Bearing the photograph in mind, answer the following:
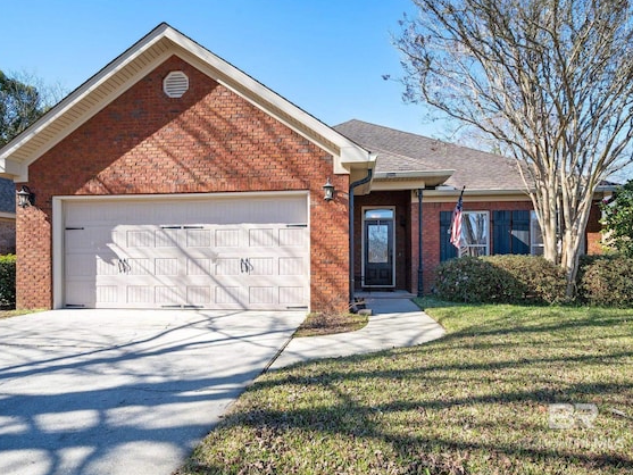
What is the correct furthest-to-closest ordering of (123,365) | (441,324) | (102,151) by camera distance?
(102,151)
(441,324)
(123,365)

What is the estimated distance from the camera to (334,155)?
788 centimetres

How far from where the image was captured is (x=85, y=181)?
8.11m

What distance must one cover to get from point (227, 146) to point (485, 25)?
512 cm

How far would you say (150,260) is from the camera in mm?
8313

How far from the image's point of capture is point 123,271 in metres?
8.33

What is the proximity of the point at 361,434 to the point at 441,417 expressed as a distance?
26.5 inches

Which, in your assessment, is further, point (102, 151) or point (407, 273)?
point (407, 273)

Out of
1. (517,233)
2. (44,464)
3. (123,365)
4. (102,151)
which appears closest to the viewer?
(44,464)

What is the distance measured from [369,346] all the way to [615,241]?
8.43 meters

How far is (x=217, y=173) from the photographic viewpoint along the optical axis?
795 cm

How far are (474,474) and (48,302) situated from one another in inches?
335

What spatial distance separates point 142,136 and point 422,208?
22.8ft

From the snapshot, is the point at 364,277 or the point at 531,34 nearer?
the point at 531,34

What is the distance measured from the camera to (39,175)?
8195 mm

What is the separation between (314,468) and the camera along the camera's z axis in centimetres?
251

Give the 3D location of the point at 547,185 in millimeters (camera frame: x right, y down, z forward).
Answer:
(4766, -1072, 8934)

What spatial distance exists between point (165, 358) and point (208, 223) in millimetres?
3741

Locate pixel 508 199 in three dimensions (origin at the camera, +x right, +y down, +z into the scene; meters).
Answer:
(5.31, -1.06, 11.92)

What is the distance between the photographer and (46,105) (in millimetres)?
28300

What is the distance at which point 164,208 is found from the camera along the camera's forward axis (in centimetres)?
835

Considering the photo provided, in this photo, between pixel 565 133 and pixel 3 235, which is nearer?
pixel 565 133

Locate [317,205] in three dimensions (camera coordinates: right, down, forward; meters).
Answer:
(0.01, -0.60, 7.86)
